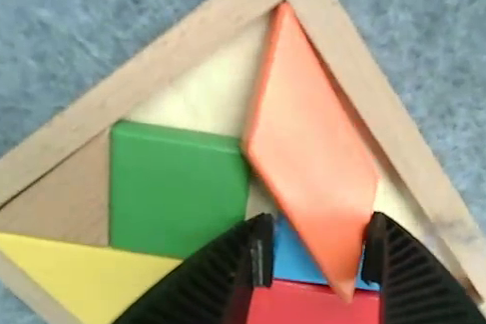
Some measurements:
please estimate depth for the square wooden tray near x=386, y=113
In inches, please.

4.3 in

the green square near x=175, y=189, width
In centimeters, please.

3.5 cm

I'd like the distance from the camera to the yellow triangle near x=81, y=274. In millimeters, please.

125 mm

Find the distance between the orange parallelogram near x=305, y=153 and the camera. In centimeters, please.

10.8 cm

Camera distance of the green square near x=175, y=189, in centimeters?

11.5 cm

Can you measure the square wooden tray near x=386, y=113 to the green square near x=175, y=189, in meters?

0.057 m

